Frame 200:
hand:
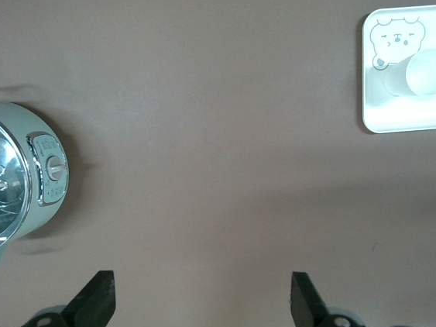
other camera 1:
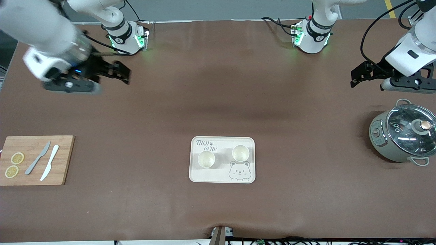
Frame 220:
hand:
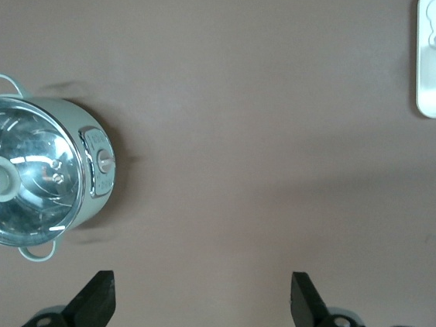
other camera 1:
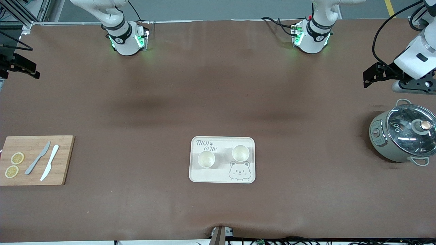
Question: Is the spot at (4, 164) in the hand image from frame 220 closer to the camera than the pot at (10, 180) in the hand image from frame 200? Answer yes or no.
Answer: Yes.

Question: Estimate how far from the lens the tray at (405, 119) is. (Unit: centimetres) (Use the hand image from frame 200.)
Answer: 57.0 cm.

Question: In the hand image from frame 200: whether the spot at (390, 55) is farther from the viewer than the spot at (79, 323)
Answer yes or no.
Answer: Yes.

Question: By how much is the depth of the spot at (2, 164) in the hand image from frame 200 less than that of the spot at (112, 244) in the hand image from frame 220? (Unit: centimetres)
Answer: 10.8 cm.

